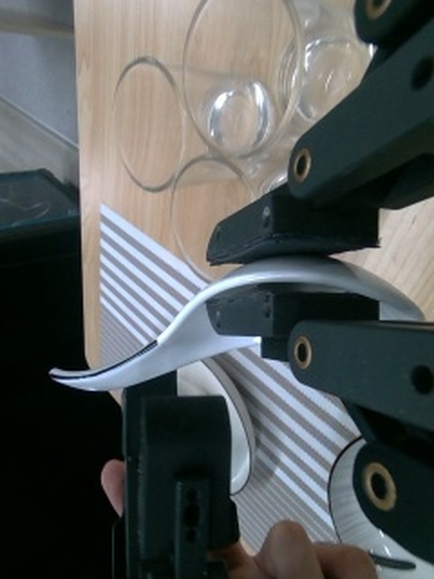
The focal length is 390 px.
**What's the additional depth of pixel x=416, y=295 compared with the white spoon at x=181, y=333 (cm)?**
11.0 centimeters

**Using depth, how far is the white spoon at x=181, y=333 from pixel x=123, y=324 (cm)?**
42.1 centimeters

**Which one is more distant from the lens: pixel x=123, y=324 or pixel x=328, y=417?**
pixel x=123, y=324

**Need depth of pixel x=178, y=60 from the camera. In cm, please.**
32.2 centimeters

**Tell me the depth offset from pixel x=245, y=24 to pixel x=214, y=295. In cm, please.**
-10.5 centimeters

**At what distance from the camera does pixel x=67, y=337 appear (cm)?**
148.5 centimeters

